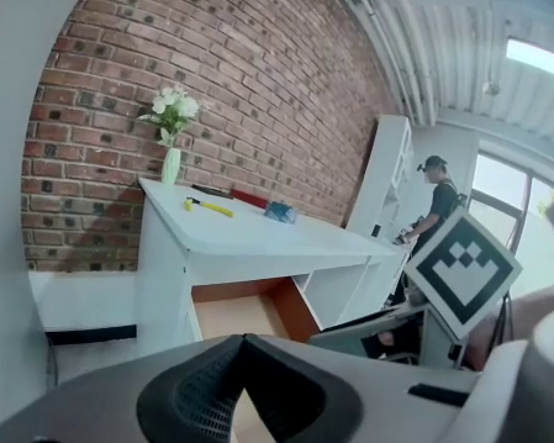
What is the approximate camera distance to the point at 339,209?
1.680m

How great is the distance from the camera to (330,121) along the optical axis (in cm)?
119.4

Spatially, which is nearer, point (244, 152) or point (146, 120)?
point (146, 120)

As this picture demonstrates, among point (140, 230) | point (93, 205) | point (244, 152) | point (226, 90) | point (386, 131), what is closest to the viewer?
point (93, 205)

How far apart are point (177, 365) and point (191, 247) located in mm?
114

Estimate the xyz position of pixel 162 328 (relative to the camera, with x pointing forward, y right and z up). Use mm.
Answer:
(281, -221, -208)

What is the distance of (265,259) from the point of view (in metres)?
0.308

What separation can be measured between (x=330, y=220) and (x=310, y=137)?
754 mm

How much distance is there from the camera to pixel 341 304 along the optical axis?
33.69 inches

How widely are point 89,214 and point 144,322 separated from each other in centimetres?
41.6

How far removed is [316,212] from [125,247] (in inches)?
48.18

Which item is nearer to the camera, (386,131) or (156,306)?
(156,306)

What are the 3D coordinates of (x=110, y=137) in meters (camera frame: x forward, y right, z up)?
(0.434, -0.509, 0.292)

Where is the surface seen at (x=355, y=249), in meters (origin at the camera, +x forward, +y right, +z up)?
(0.479, 0.209, -0.070)

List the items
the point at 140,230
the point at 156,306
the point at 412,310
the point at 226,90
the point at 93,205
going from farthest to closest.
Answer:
the point at 226,90, the point at 140,230, the point at 93,205, the point at 156,306, the point at 412,310

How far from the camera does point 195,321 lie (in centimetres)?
22.7

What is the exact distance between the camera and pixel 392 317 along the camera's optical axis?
0.402 ft

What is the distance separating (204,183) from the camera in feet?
2.388

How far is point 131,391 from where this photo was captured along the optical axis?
0.035 m

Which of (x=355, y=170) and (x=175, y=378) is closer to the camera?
(x=175, y=378)

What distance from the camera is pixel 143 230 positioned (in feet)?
1.572

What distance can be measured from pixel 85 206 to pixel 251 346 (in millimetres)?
709

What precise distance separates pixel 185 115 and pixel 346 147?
1250 millimetres
